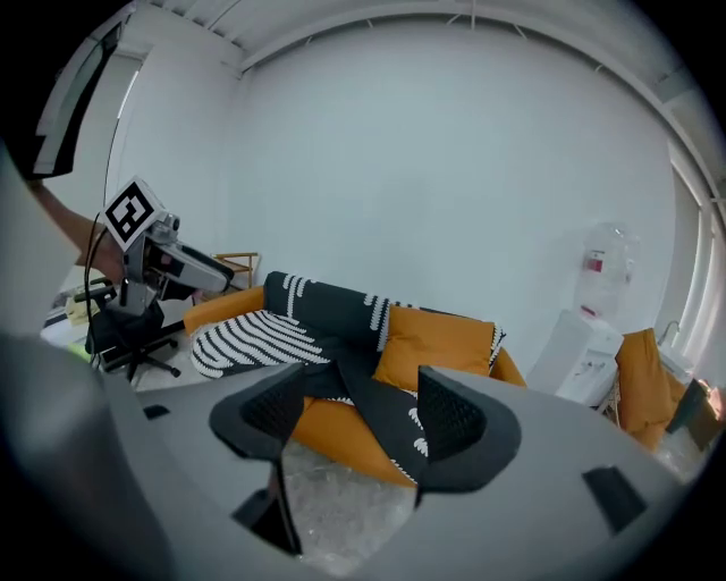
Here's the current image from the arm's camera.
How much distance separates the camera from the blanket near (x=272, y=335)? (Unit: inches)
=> 34.5 inches
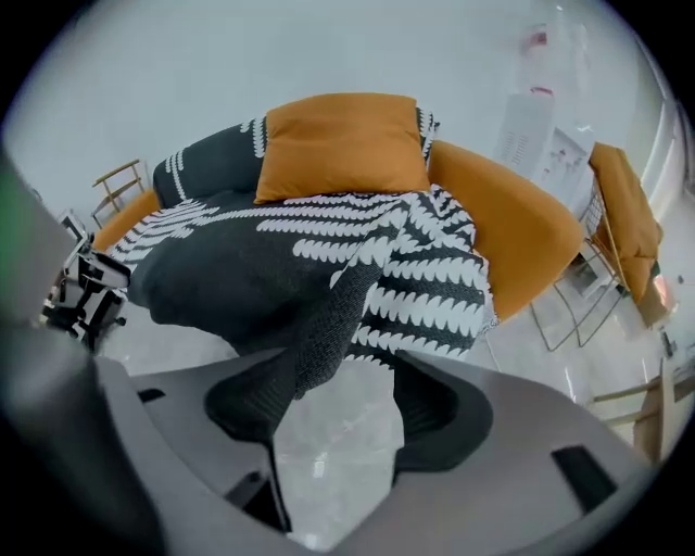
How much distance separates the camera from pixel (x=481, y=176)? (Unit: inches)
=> 10.3 inches
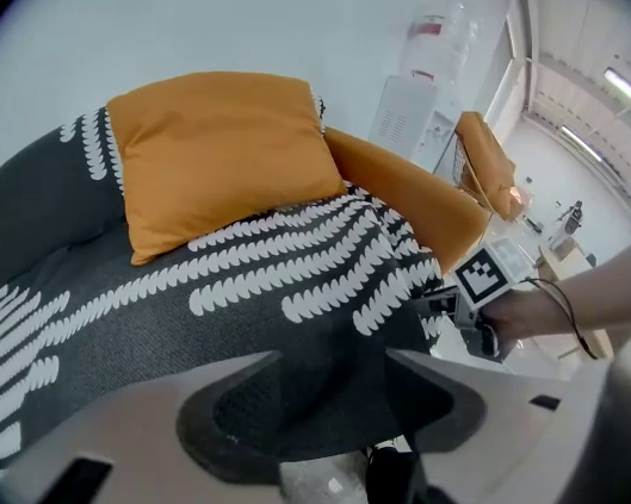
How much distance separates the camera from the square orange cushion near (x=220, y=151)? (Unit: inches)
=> 11.4 inches
